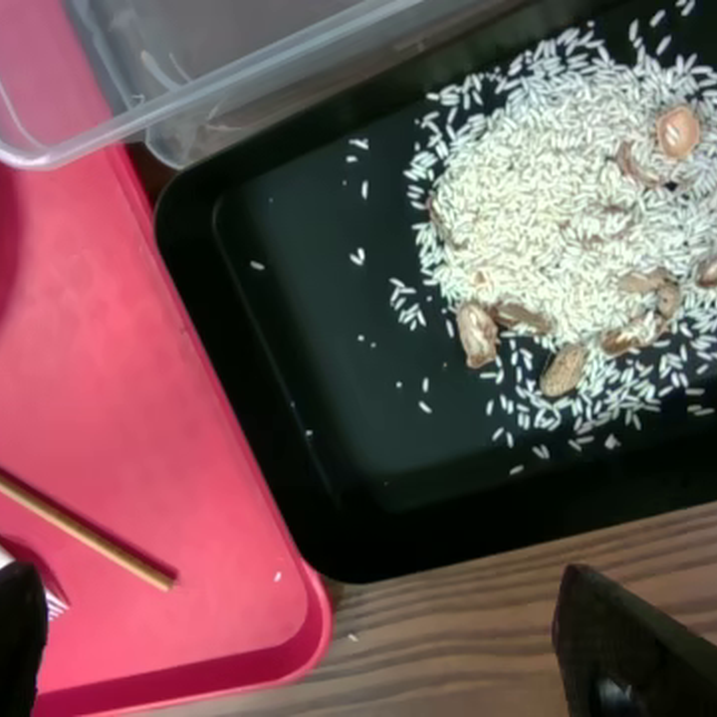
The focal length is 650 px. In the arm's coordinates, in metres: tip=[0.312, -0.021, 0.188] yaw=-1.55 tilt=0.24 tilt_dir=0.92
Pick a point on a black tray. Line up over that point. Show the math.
Black tray: pixel (405, 500)
Where the gripper would land: (387, 317)
Error right in the image ≈ 0.012 m
Error up in the image ≈ -0.087 m
Image right, in the arm's axes = (cos(yaw), sin(yaw)) = (cos(-1.55), sin(-1.55)) = (0.021, -1.000)
Image up, in the arm's axes = (-sin(yaw), cos(yaw)) = (1.000, 0.021)
Move = error right × image right + error up × image up = 0.012 × (0.021, -1.000) + (-0.087) × (1.000, 0.021) = (-0.087, -0.014) m
Goal = tip + move = (0.312, -0.021) + (-0.087, -0.014) = (0.225, -0.035) m
Length of the move = √((-0.087)² + (-0.014)²) = 0.088 m
Already lined up (within 0.02 m)? 0.088 ≥ 0.02, so no
